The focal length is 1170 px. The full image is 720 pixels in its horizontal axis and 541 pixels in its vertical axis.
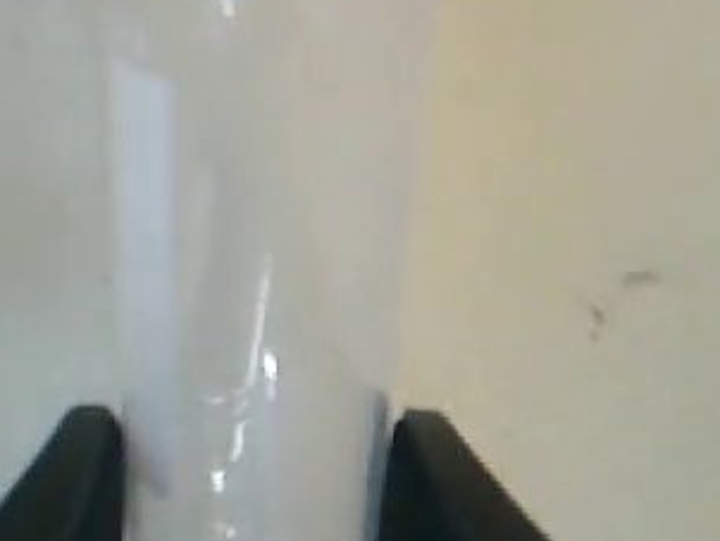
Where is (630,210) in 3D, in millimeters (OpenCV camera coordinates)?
(51, -12, 230)

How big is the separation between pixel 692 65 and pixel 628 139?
0.065ft

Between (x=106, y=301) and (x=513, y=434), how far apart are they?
8.5 cm

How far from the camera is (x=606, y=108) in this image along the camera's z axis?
0.734 ft

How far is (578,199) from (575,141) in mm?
11

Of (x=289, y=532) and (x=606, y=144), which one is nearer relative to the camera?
(x=289, y=532)

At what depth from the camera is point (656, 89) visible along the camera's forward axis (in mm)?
228

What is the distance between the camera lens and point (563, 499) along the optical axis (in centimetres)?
23.7

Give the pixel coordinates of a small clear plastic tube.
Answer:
[261,187]

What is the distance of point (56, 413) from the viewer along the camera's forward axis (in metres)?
0.19

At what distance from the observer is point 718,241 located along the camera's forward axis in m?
0.24

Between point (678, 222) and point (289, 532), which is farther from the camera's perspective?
point (678, 222)

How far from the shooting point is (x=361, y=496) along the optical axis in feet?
0.46

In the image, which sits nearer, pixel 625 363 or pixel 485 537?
pixel 485 537

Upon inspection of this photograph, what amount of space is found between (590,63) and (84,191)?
0.10m

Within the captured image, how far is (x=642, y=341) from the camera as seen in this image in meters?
0.24

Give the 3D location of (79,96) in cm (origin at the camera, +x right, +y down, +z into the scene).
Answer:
(-4.3, -2.7, 17.7)

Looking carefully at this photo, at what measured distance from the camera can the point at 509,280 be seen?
0.22 metres
